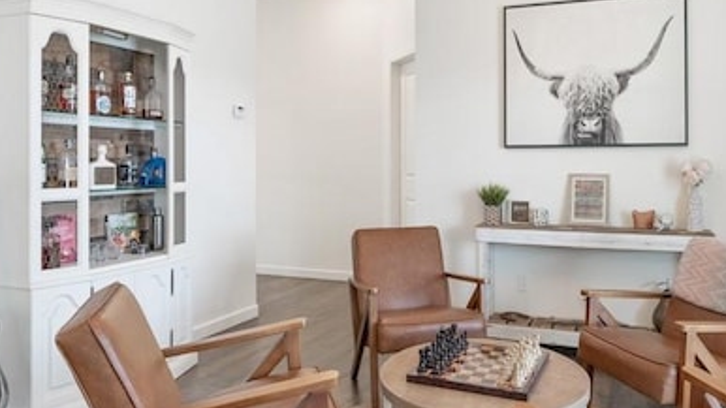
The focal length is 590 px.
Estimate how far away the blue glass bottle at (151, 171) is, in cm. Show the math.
Opposite edges: (151, 149), (151, 188)
True size ≈ 22.5 cm
Apparent size = 188 - 149 = 39 px
Depth = focal length * true size / apparent size = 590 * 22.5 / 39 = 340.4 cm
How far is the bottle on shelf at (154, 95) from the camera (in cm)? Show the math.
Opposite edges: (151, 76), (154, 119)
True size ≈ 24.8 cm
Apparent size = sqrt((154 - 151)^2 + (119 - 76)^2) = 43 px
Depth = focal length * true size / apparent size = 590 * 24.8 / 43 = 340.3 cm
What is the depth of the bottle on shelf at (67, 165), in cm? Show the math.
Opposite edges: (68, 138), (68, 187)
True size ≈ 24.2 cm
Apparent size = 187 - 138 = 49 px
Depth = focal length * true size / apparent size = 590 * 24.2 / 49 = 291.4 cm
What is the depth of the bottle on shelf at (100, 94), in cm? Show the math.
Opposite edges: (101, 69), (101, 115)
True size ≈ 24.4 cm
Apparent size = 115 - 69 = 46 px
Depth = focal length * true size / apparent size = 590 * 24.4 / 46 = 313.0 cm
